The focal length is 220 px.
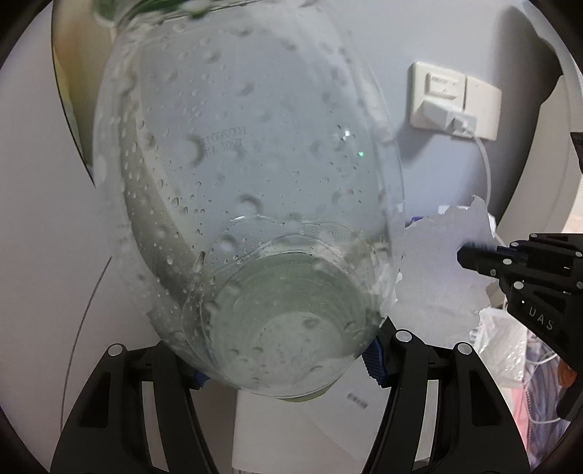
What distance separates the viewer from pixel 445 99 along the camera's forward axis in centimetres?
20.6

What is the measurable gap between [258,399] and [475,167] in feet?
1.540

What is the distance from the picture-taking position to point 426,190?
32.1 cm

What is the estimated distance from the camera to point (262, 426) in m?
0.167

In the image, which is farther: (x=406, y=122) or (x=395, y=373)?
(x=406, y=122)

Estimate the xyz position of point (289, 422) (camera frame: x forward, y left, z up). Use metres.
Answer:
(0.166, 0.000, -0.178)

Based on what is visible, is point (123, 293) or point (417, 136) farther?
point (417, 136)

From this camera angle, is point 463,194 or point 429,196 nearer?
point 463,194

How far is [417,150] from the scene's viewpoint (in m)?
0.273

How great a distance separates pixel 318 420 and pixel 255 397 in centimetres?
6.9

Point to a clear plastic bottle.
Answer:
[251, 204]

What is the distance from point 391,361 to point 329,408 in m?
0.162

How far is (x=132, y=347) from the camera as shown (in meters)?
0.212

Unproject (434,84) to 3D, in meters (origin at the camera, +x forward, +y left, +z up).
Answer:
(0.195, -0.187, 0.198)

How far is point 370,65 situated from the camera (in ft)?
0.651

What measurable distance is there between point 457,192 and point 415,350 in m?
0.271

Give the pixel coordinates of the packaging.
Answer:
(437, 269)

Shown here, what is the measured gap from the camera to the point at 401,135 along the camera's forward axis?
260 millimetres

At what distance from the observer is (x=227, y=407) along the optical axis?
0.186m
